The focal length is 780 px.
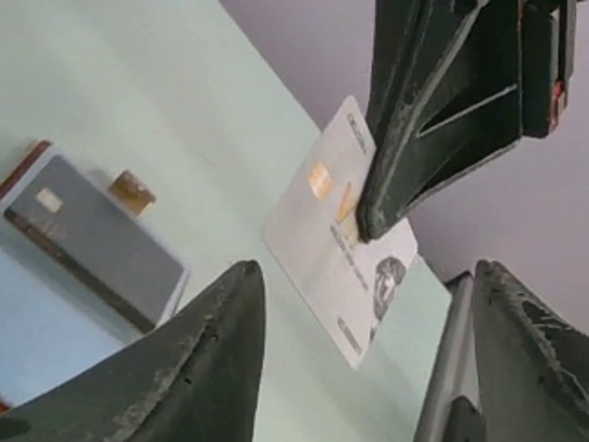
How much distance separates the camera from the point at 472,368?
2.150 ft

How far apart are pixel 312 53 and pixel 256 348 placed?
655mm

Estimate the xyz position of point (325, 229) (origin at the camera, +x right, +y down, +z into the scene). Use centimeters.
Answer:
(1.0, 0.2, 24.0)

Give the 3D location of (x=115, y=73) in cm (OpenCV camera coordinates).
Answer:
(-11.1, -9.3, 49.9)

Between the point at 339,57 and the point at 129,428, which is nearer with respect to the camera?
the point at 129,428

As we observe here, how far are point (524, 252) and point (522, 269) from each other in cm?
1.8

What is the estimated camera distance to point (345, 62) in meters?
0.751

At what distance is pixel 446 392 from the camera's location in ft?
1.941

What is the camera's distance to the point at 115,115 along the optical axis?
47.3cm

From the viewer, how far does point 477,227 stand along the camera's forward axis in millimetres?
776

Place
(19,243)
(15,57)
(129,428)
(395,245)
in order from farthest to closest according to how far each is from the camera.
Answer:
(15,57) → (19,243) → (395,245) → (129,428)

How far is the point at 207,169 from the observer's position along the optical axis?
52.1 cm

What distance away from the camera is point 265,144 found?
608 mm

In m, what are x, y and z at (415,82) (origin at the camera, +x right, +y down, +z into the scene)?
(0.040, -0.045, 0.248)

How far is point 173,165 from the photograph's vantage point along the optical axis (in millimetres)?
493

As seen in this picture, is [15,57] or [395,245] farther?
[15,57]

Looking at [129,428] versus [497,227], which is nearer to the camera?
[129,428]

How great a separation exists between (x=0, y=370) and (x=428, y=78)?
0.633 ft

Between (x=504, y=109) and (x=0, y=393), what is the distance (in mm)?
213

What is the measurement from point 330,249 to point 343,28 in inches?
20.99

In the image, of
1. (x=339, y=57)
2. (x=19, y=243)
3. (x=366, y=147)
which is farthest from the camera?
(x=339, y=57)

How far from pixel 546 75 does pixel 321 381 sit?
269 millimetres

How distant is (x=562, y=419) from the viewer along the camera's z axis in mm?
74
